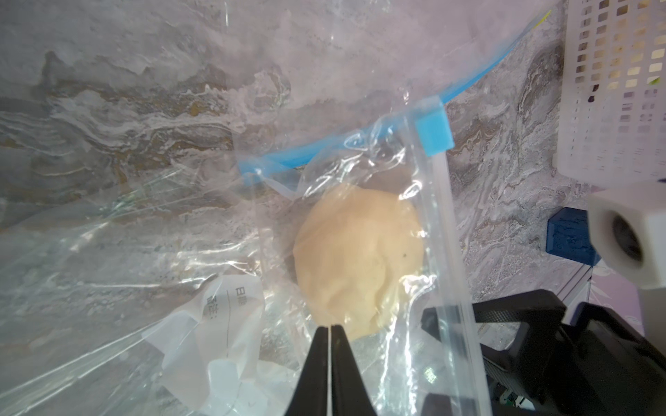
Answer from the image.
| camera range gap pixel x=542, y=359 over pixel x=80, y=162 | 43 mm. |
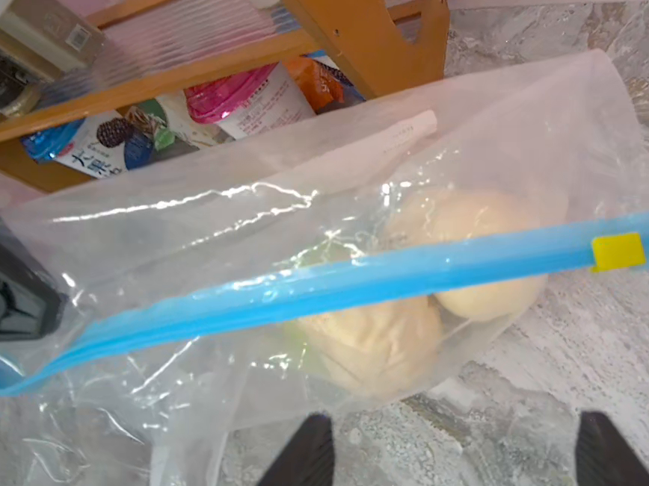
| camera range gap pixel x=41, y=150 over pixel x=413, y=37 | 123 mm. |
